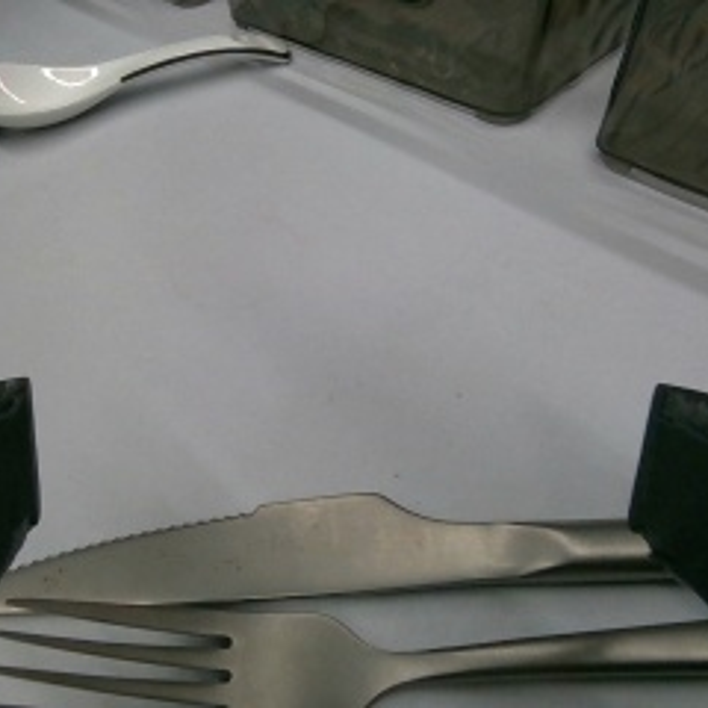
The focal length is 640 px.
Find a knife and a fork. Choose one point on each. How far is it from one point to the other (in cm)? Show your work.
Knife: at (331, 544), depth: about 12.8 cm
Fork: at (284, 659), depth: about 11.5 cm
Gap across the image: about 2.0 cm
Depth gap = 12.8 - 11.5 = 1.3 cm
Total distance = sqrt(gap across the image^2 + depth gap^2) = sqrt(2.0^2 + 1.3^2) = 2.4 cm
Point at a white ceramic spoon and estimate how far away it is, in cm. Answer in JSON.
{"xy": [13, 95], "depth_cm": 24.6}
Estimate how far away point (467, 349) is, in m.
0.155
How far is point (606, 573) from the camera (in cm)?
11.7
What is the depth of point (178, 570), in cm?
12.9
